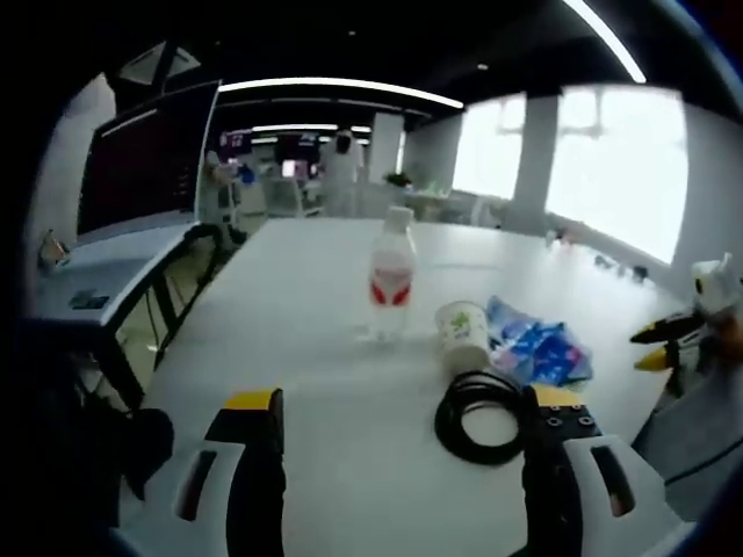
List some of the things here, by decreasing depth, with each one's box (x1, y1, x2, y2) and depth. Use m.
1. green potted plant: [384, 172, 412, 188], 3.382 m
2. black computer monitor: [274, 133, 319, 165], 2.647 m
3. black computer monitor: [218, 130, 252, 160], 2.343 m
4. clear plastic bottle: [369, 207, 416, 341], 0.277 m
5. white paper cup: [435, 302, 490, 375], 0.272 m
6. blue plastic wrapper: [486, 296, 593, 386], 0.272 m
7. black cable coil: [434, 371, 524, 465], 0.248 m

